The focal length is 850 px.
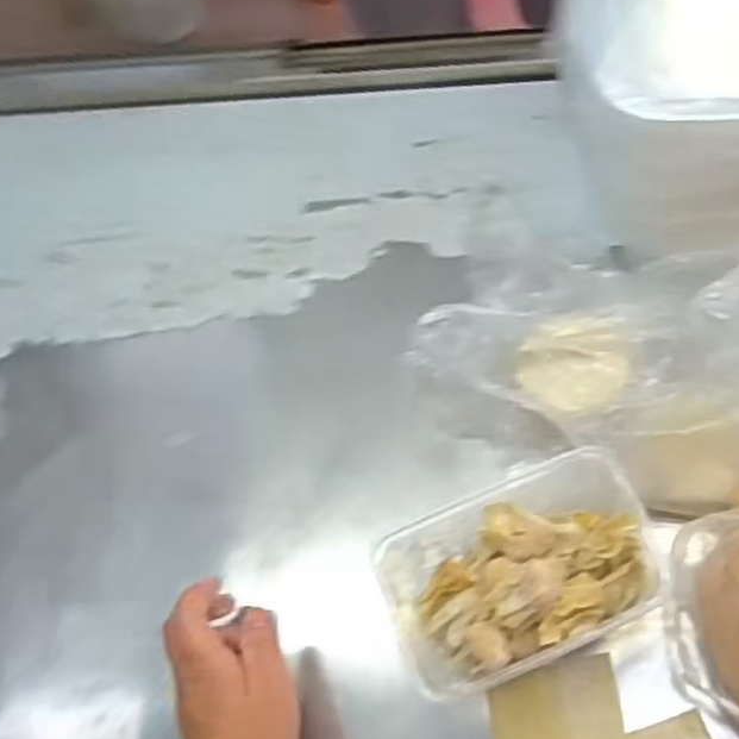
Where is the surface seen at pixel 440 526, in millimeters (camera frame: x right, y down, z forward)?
(47, 101, 540)

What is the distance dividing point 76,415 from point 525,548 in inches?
14.15

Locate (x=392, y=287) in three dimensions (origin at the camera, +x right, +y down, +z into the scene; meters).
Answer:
(0.023, -0.061, 0.683)

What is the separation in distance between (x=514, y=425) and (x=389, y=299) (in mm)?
156

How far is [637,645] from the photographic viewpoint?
542 millimetres

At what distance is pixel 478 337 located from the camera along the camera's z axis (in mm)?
613

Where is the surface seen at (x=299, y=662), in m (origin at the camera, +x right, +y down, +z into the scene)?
(-0.044, 0.202, 0.595)

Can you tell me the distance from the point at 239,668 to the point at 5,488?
25.6 cm

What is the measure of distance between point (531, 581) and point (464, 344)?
188 millimetres

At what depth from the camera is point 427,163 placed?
0.732 meters

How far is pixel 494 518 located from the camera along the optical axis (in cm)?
52.9

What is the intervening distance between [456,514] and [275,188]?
347mm

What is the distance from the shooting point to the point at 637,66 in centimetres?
50.6

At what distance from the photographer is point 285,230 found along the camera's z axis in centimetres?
73.9

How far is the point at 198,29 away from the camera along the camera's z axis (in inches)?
89.44

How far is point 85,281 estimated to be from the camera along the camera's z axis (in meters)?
0.761

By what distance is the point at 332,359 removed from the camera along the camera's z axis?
66.8 centimetres

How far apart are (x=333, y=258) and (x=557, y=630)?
358 millimetres
